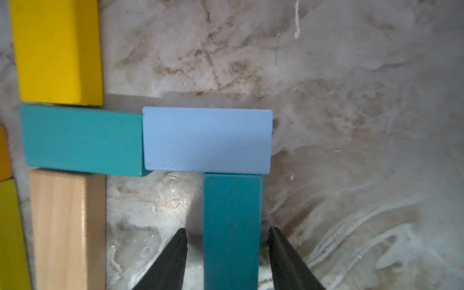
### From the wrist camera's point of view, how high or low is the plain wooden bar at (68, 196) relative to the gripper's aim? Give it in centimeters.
2.9 up

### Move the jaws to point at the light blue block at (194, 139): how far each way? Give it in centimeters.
1.7 to the left, then 5.6 up

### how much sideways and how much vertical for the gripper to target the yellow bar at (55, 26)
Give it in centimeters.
7.7 to the left, then 9.9 up

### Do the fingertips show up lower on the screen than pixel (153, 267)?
no

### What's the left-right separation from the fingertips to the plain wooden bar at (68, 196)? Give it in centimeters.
8.2 to the left

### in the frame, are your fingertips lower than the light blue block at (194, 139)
yes

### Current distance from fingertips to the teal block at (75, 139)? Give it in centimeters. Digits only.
9.3

